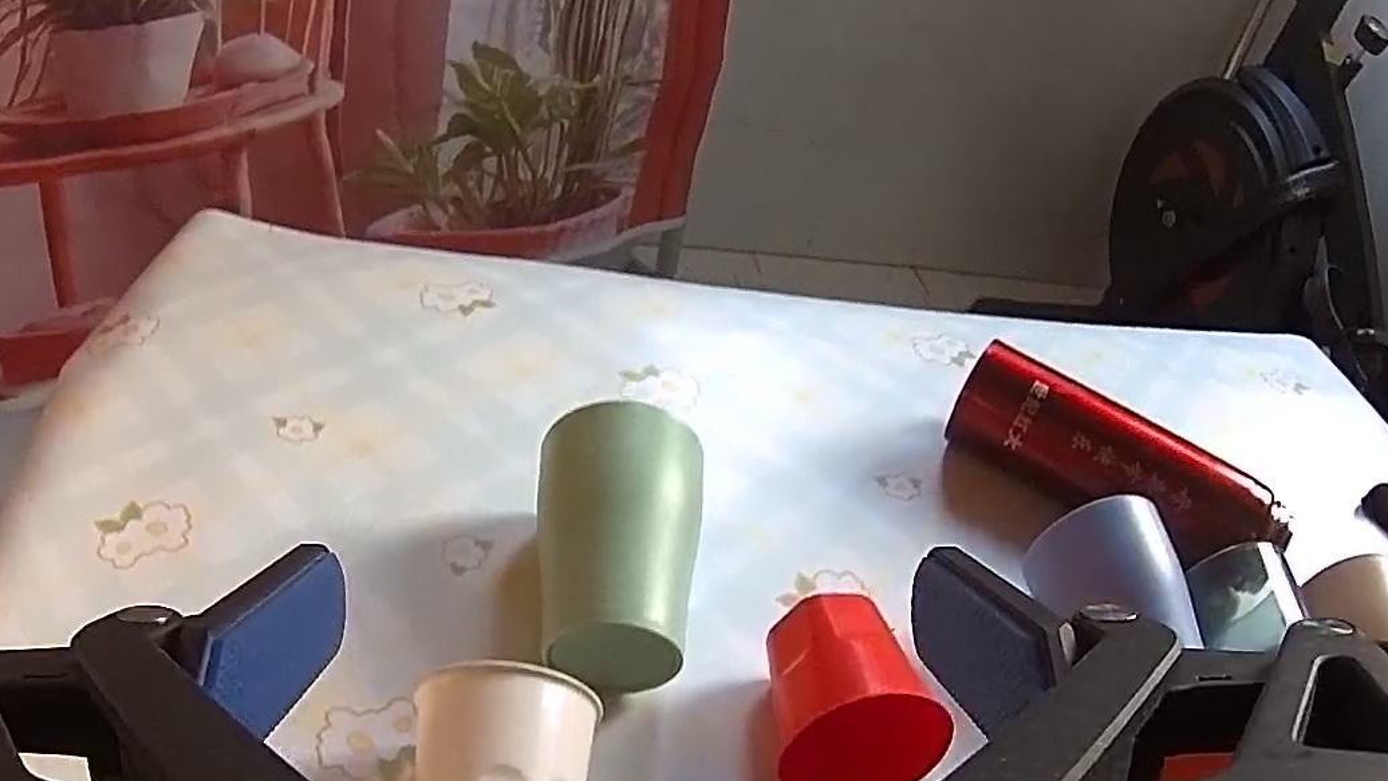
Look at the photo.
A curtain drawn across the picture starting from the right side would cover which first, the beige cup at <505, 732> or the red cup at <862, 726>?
The red cup.
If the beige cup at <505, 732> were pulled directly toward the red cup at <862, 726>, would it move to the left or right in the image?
Right.
